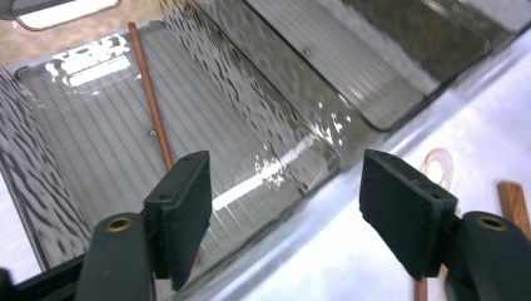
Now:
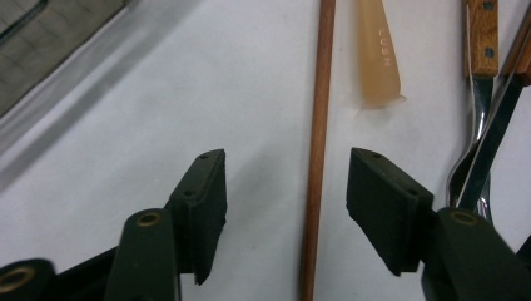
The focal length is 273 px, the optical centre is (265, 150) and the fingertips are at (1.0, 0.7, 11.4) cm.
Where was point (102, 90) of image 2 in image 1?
[277, 264]
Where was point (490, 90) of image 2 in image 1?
out of view
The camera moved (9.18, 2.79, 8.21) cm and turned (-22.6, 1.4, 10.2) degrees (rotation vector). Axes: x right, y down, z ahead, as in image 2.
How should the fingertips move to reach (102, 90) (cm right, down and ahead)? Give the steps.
In image 1: (277, 264)
Lens distortion: small
Corrected for the turn = (277, 264) rotated by (22.6, -1.4, -10.2) degrees = (279, 148)
Shift in x = 279 − 102 = 177 px
Pixels from centre = 279 − 265 = 14 px
Depth = (focal length × move right − pixels from centre × move ahead) ÷ shift = (273 × 9.18 − 14 × 8.21) ÷ 177 = (2506.14 − 114.94) ÷ 177 = 2391.2 ÷ 177 = 13.5 cm
Right of the camera = (x − centre x) × depth ÷ focal length = (102 − 265) × 13.5 ÷ 273 = -8.1 cm
Down from the camera = (y − centre y) × depth ÷ focal length = (90 − 150) × 13.5 ÷ 273 = -3.0 cm
Offset = (right, down, depth) − fingertips = (-8.1, -3.0, 13.5) − (1.0, 0.7, 11.4) = (-9.1, -3.7, 2.1) cm
Is that point where the fingertips would close? no
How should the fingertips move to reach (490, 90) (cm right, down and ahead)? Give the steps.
In image 1: out of view, so can't triangulate
Depth by eye ≈ 14.4 cm
Right of the camera = (x − centre x) × depth ÷ focal length = (490 − 265) × 14.4 ÷ 273 = 11.9 cm
Down from the camera = (y − centre y) × depth ÷ focal length = (90 − 150) × 14.4 ÷ 273 = -3.2 cm
Offset = (right, down, depth) − fingertips = (11.9, -3.2, 14.4) − (1.0, 0.7, 11.4) = (10.9, -3.9, 3.0) cm
Is that point where the fingertips would close? no
